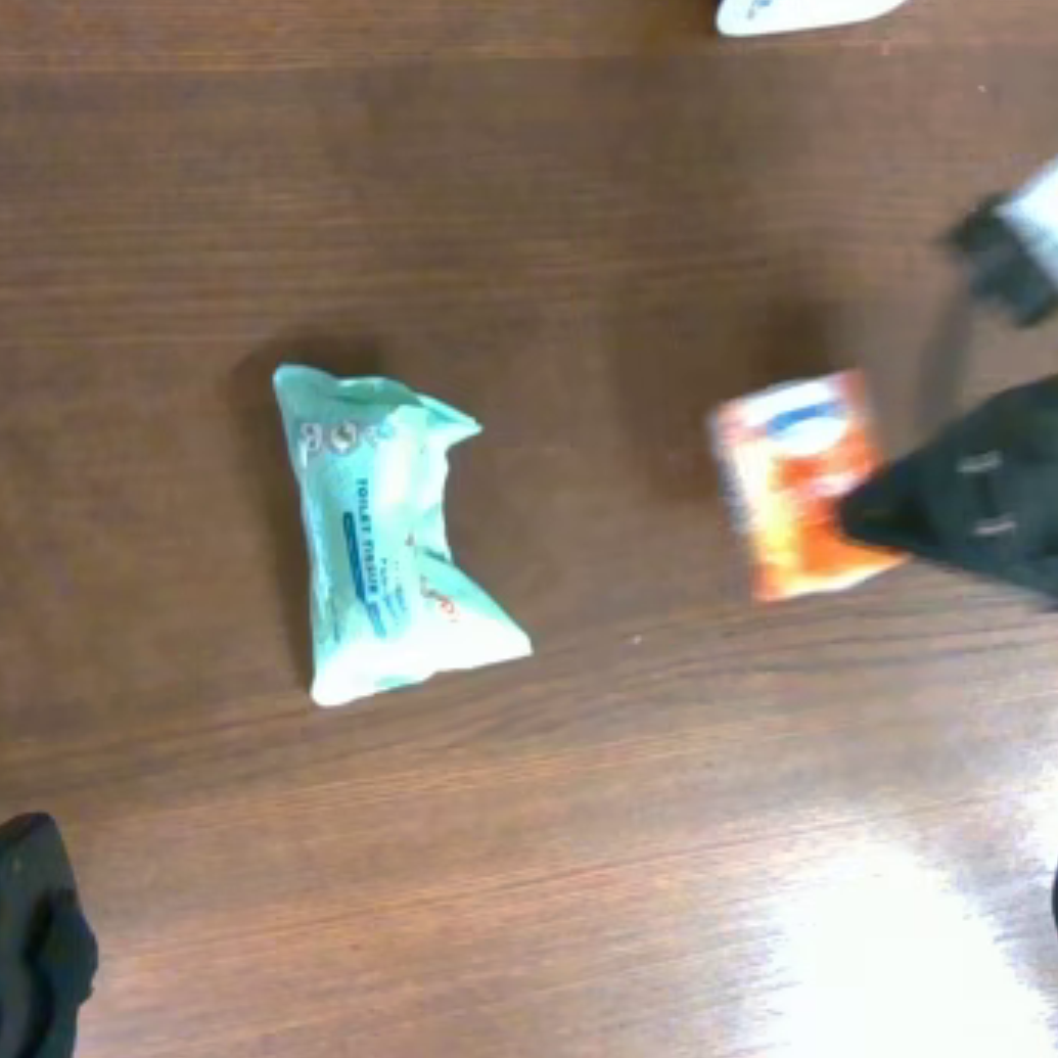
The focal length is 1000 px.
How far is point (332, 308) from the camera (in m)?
0.39
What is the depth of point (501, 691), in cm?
40.7
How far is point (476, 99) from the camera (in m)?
0.40
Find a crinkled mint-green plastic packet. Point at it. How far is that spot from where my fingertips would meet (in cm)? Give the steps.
Where the fingertips would meet: at (564, 863), depth ≈ 9.5 cm
Crinkled mint-green plastic packet: at (409, 621), depth ≈ 35.5 cm
Forward = object depth − fingertip depth = 35.5 − 9.5 = 26.0 cm
Right of the fingertips ≈ -5.8 cm
Down from the fingertips ≈ 0.6 cm
Distance = √(forward² + right² + down²) = √(26.0² + (-5.8)² + 0.6²) = 26.6 cm
